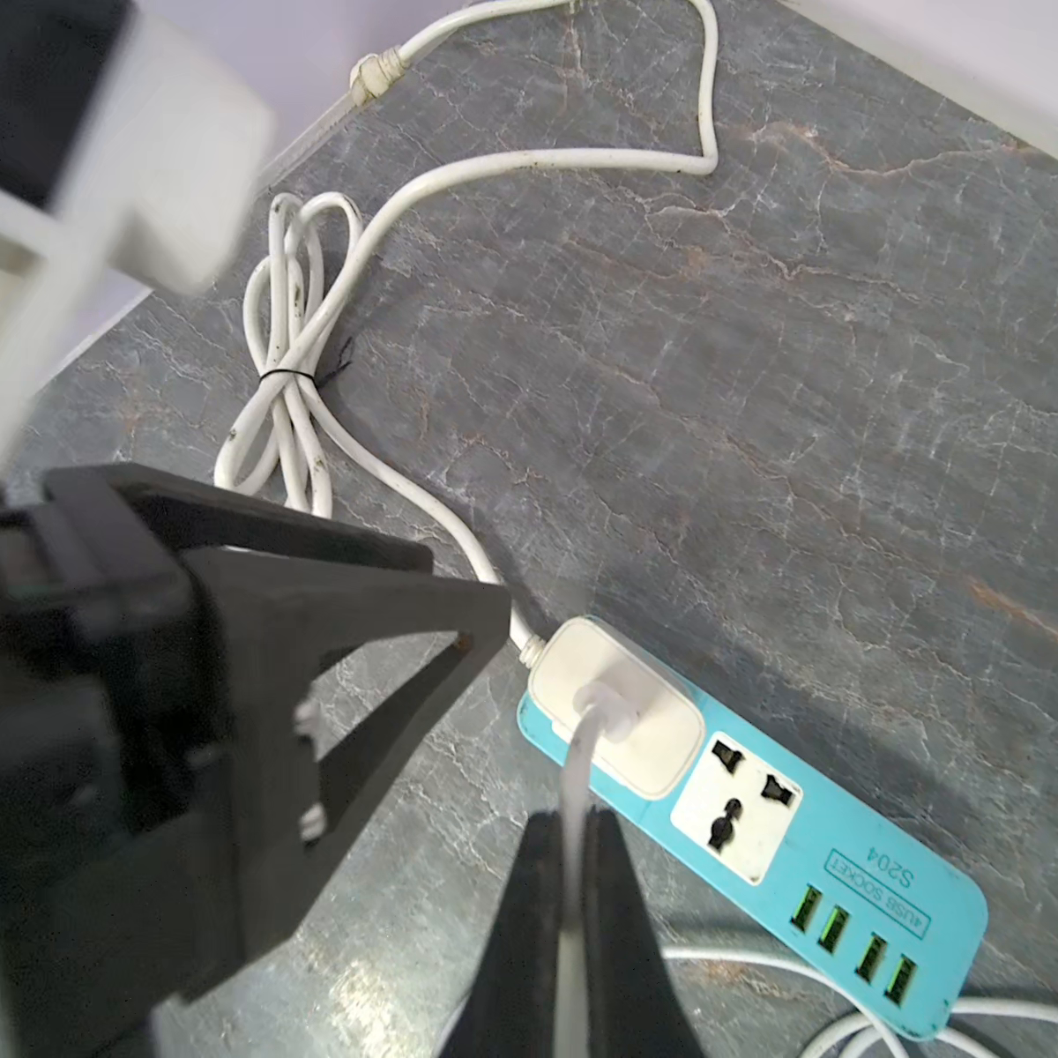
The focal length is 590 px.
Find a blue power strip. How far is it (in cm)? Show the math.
Location: (860, 897)
Opposite edges: (753, 917), (845, 790)
Span in the image = √((845 − 753)² + (917 − 790)²) = 157 px
Actual span ≈ 4.4 cm
Distance = focal length × actual span / span in the image = 590 × 4.4 / 157 = 16.5 cm
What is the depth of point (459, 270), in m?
0.30
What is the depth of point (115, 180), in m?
0.07
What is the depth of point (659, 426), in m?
0.27
